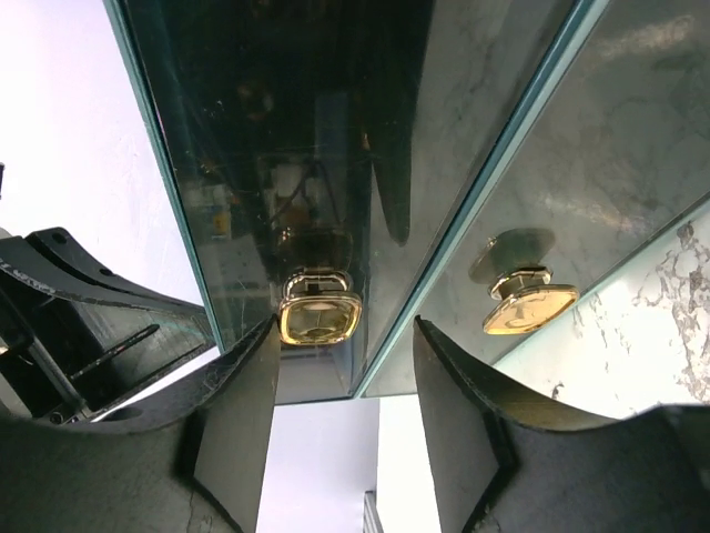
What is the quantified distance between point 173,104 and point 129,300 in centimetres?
16.1

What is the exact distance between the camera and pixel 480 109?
0.093 metres

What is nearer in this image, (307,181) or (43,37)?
(307,181)

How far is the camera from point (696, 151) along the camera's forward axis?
11.4cm

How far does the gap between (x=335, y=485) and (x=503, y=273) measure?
0.632 m

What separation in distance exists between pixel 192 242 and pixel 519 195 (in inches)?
3.65

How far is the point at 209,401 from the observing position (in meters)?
0.080

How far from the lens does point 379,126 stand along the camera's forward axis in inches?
3.72

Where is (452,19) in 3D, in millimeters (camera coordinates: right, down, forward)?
(17, -43, 75)

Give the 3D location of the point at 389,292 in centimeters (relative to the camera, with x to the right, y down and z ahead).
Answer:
(1.4, 0.9, 16.2)

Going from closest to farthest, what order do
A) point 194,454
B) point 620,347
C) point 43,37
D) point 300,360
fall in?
point 194,454 → point 620,347 → point 300,360 → point 43,37

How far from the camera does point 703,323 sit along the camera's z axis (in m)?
0.141

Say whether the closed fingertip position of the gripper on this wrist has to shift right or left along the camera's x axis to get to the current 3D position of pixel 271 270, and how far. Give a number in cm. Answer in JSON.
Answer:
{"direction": "left", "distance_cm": 2.4}

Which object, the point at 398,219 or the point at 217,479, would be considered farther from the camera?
the point at 398,219

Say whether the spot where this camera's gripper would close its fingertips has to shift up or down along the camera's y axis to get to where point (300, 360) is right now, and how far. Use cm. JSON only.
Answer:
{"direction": "down", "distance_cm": 2.4}

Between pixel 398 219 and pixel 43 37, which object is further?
pixel 43 37

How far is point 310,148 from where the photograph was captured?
0.320ft

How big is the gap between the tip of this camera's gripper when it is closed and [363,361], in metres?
0.079

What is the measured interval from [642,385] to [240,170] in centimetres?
16.7

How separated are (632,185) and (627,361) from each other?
0.084 meters

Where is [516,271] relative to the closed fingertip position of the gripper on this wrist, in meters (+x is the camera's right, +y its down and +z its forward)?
(0.061, -0.019, 0.008)

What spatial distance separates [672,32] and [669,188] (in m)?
0.058

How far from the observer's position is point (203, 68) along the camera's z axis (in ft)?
0.259

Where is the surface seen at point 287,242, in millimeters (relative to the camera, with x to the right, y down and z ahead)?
(-19, -7, 127)

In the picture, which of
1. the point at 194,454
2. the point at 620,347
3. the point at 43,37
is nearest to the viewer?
the point at 194,454

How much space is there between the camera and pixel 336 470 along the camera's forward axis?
67.7 cm

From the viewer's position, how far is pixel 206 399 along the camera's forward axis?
8.2 centimetres
